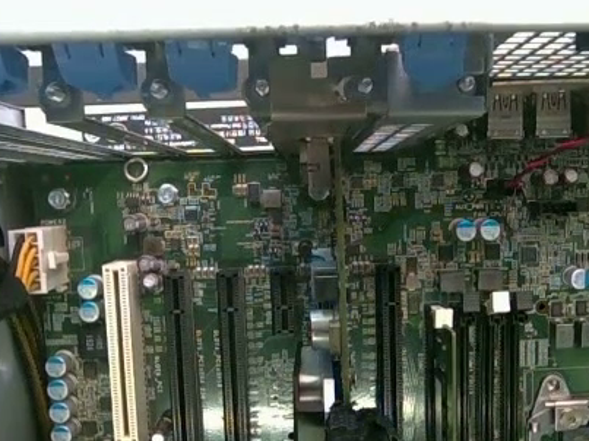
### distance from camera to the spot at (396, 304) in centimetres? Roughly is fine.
22cm.

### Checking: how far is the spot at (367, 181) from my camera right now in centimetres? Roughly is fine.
23cm.

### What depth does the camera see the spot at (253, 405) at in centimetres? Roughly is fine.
23cm.

